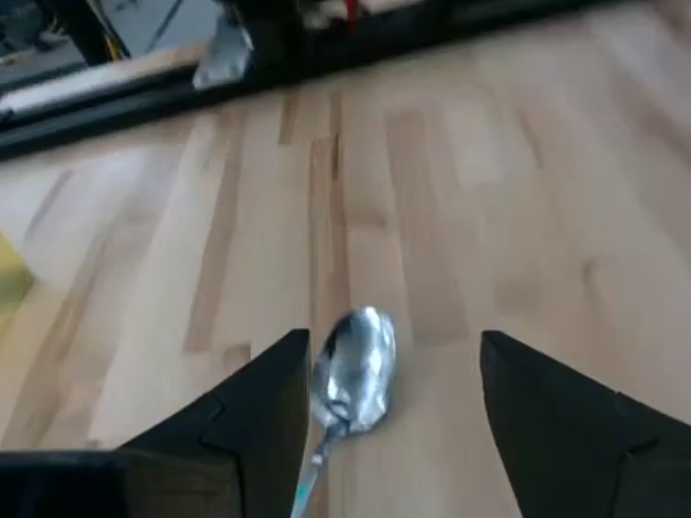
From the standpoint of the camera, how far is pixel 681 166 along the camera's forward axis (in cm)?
27.4

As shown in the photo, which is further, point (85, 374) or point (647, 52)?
point (647, 52)

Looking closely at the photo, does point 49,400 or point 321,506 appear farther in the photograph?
point 49,400

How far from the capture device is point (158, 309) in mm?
306

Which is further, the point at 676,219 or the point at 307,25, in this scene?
the point at 307,25

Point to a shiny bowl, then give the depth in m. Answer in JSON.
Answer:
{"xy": [359, 371], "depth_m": 0.225}

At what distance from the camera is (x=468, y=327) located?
9.50 inches

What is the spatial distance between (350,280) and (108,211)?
0.229 meters

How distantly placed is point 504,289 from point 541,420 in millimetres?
180

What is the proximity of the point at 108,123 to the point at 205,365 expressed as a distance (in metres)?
0.328

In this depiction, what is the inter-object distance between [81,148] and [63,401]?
30.1 centimetres

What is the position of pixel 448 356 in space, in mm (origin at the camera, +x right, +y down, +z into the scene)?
(49, 46, 233)

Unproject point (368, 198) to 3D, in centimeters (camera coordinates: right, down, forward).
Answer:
(1.5, -4.0, 32.5)

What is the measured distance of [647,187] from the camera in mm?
270

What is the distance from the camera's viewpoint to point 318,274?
29.1 cm

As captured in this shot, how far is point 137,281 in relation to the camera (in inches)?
12.97

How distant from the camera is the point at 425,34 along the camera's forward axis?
0.427 metres

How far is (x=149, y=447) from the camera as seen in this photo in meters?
0.058
